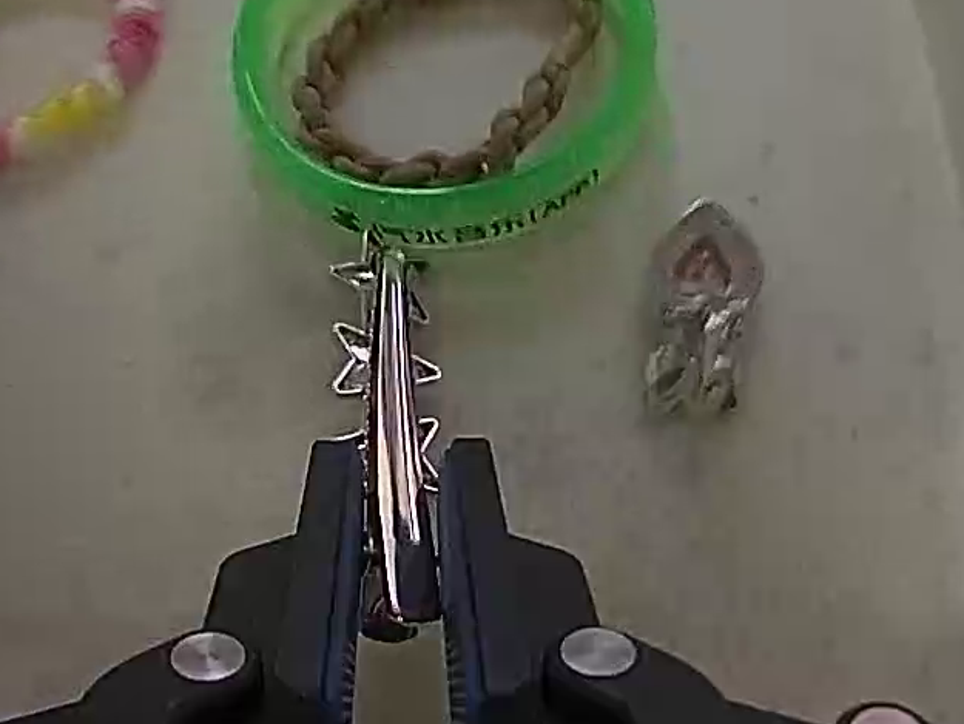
Measure longest side of the silver clip at <711, 270>. [cm] Leave out the unit.

3.2

